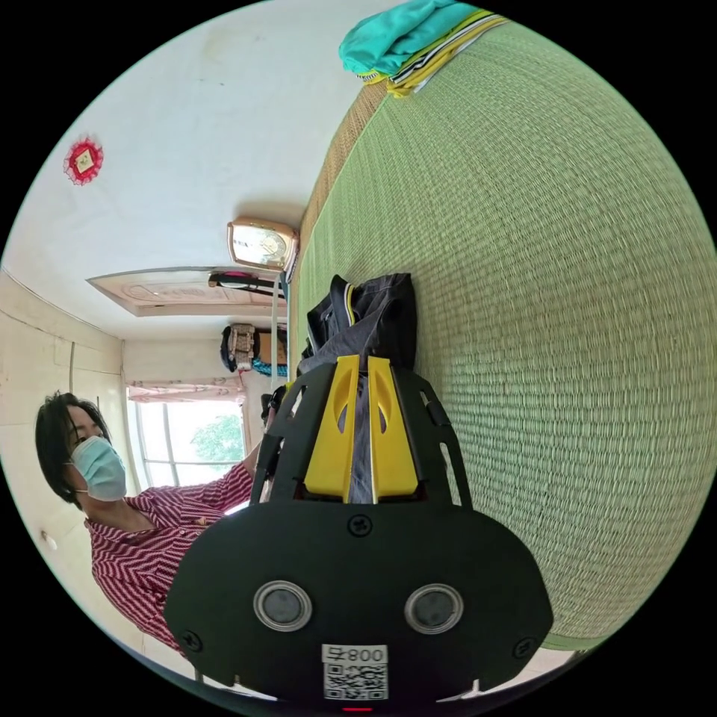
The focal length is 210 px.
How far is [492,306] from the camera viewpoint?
110mm

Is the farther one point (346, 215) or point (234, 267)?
point (234, 267)

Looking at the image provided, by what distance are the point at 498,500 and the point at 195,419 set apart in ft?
11.229

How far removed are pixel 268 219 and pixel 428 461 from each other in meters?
1.015

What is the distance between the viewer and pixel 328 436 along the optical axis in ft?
0.246

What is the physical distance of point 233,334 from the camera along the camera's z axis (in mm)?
1950

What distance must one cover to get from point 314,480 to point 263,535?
0.080 feet

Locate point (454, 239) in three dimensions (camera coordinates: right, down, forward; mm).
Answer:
(74, -95, 131)

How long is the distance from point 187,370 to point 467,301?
320.2cm

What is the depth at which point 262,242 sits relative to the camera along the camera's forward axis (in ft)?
2.672

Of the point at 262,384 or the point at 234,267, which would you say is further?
the point at 262,384

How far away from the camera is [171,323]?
180.4 centimetres

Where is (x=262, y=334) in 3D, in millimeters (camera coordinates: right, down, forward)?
(-1067, -355, 2214)

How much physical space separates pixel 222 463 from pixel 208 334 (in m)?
1.872

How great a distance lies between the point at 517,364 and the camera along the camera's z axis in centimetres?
9.6

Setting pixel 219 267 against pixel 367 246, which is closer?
pixel 367 246

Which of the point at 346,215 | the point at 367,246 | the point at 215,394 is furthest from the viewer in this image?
the point at 215,394

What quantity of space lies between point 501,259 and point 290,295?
1.019m

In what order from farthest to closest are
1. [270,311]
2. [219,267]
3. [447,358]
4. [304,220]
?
[270,311]
[219,267]
[304,220]
[447,358]

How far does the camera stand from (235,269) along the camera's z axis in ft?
3.518

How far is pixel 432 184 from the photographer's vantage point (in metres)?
0.141

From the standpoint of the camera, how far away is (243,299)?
1646 mm

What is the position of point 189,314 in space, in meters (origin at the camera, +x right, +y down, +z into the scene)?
(-1.627, -0.500, 1.610)
